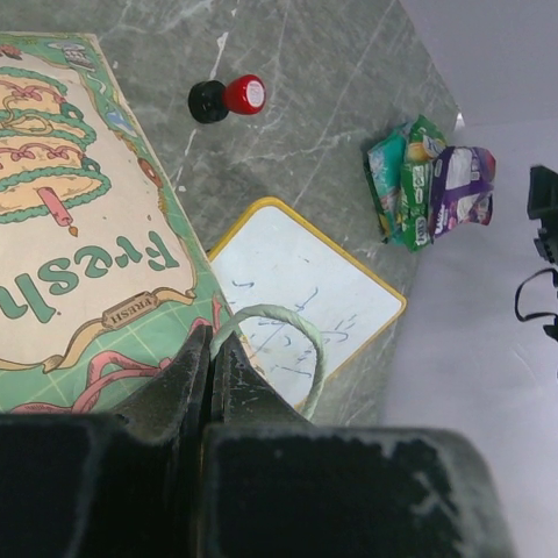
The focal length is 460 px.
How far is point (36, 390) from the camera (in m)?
0.190
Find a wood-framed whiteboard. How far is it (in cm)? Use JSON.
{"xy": [273, 258], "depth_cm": 40.6}
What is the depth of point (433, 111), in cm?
84.6
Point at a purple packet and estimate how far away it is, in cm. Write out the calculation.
Location: (462, 188)
Endpoints: (459, 224), (464, 147)
Span in pixels = √((464 − 459)² + (224 − 147)²) = 77 px
Actual span ≈ 11.3 cm
Distance = focal length × actual span / span in pixels = 460 × 11.3 / 77 = 67.5 cm
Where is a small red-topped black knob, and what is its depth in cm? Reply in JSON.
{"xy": [213, 99], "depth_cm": 44.5}
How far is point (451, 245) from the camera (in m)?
0.913
